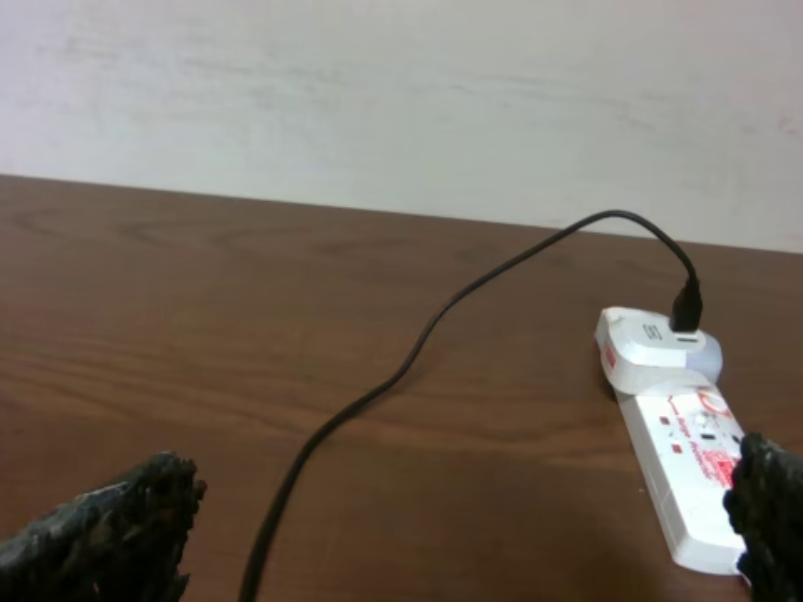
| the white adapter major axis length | 15.3 centimetres |
